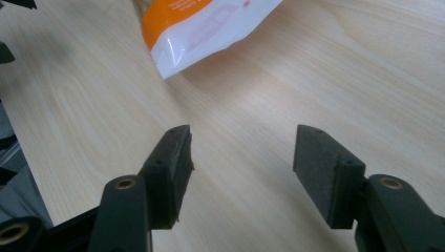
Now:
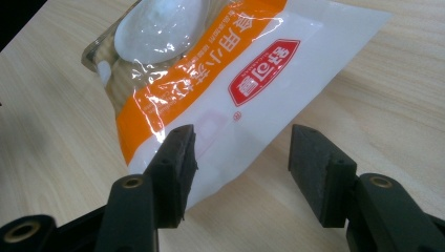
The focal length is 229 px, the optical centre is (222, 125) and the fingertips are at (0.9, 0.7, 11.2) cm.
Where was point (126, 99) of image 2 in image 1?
[152, 0]
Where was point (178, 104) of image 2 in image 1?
[197, 4]
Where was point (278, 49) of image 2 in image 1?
out of view
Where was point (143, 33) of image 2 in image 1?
out of view
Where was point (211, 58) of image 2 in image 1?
out of view
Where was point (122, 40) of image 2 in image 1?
out of view
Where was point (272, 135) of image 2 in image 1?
[272, 6]
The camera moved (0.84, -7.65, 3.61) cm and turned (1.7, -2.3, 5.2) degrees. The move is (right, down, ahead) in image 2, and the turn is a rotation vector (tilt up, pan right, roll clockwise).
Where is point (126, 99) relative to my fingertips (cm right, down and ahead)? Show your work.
Match in image 1: (152, 0)
Lens distortion: small
With the camera's turn undone = (152, 0) rotated by (-1.7, 2.3, -5.2) degrees = (153, 16)
Parallax in y = 16 - 99 = -83 px
Pixels from centre = 16 - 125 = -109 px
Depth = (focal length × move down - pixels from centre × move ahead) / parallax = (229 × (-7.65) - (-109) × 3.61) / (-83) = (-1751.85 - (-393.49)) / (-83) = -1358.36 / (-83) = 16.4 cm
Right of the camera = (x - centre x) × depth / focal length = (126 - 222) × 16.4 / 229 = -6.9 cm
Down from the camera = (y - centre y) × depth / focal length = (99 - 125) × 16.4 / 229 = -1.9 cm
Offset = (right, down, depth) - fingertips = (-6.9, -1.9, 16.4) - (0.9, 0.7, 11.2) = (-7.8, -2.6, 5.2) cm
If I closed now, would that point be between the fingertips? no
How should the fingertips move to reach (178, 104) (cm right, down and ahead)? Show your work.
Match in image 1: (197, 4)
Lens distortion: small
With the camera's turn undone = (197, 4) rotated by (-1.7, 2.3, -5.2) degrees = (196, 15)
Parallax in y = 15 - 104 = -89 px
Pixels from centre = 15 - 125 = -110 px
Depth = (focal length × move down - pixels from centre × move ahead) / parallax = (229 × (-7.65) - (-110) × 3.61) / (-89) = (-1751.85 - (-397.1)) / (-89) = -1354.75 / (-89) = 15.2 cm
Right of the camera = (x - centre x) × depth / focal length = (178 - 222) × 15.2 / 229 = -2.9 cm
Down from the camera = (y - centre y) × depth / focal length = (104 - 125) × 15.2 / 229 = -1.4 cm
Offset = (right, down, depth) - fingertips = (-2.9, -1.4, 15.2) - (0.9, 0.7, 11.2) = (-3.8, -2.1, 4.0) cm
If I closed now, would that point be between the fingertips? no
